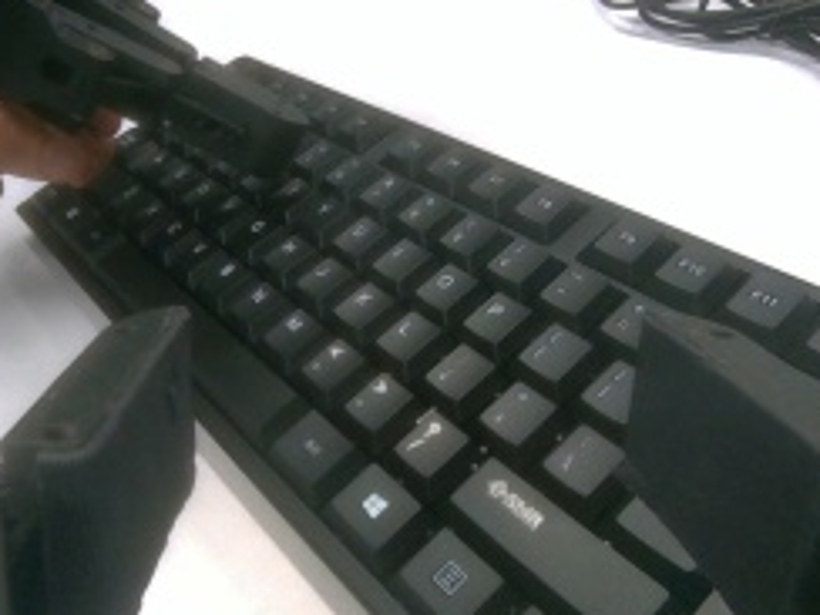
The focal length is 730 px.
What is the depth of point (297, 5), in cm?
42.0
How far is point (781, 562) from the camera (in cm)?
7.2
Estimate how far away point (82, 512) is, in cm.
6.7
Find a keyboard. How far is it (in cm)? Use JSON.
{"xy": [418, 287], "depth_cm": 21.1}
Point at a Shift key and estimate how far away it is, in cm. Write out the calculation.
Pixel: (586, 576)
Opposite edges: (534, 581), (578, 525)
Size in the image = sqrt((578 - 534)^2 + (581 - 525)^2) = 71 px
Real size: about 1.4 cm
Distance from the camera = focal length * real size / size in the image = 730 * 1.4 / 71 = 14.4 cm
